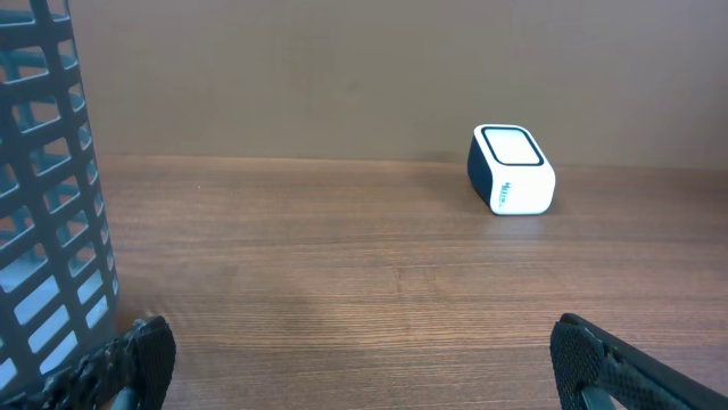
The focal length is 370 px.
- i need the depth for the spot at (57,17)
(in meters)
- Close to 0.185m.
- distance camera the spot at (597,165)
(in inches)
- It's 26.1in away.
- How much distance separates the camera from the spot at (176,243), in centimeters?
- It's about 39.5cm away.
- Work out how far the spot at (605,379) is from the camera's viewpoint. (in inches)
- It's 2.9in away.
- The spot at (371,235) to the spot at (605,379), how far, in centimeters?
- Estimated: 36.3cm.
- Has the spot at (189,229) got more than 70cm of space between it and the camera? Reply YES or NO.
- NO
